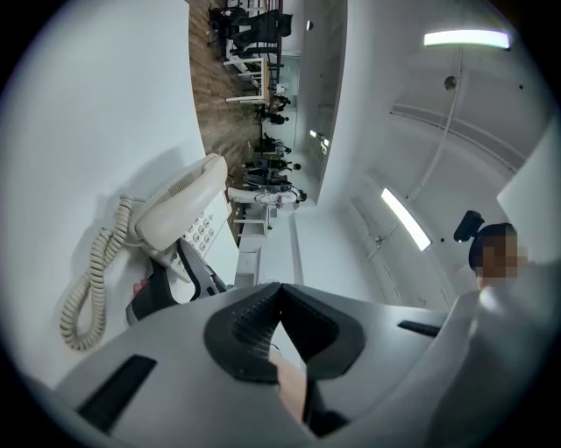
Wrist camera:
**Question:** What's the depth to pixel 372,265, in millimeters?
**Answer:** approx. 2447 millimeters

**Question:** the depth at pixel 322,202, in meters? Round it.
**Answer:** approx. 3.57 meters

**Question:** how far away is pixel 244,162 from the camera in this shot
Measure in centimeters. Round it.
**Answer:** approx. 362 centimeters

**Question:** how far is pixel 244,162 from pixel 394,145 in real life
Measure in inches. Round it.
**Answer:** approx. 149 inches

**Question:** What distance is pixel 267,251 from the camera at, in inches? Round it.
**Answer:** approx. 110 inches

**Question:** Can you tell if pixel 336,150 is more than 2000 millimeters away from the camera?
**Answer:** yes

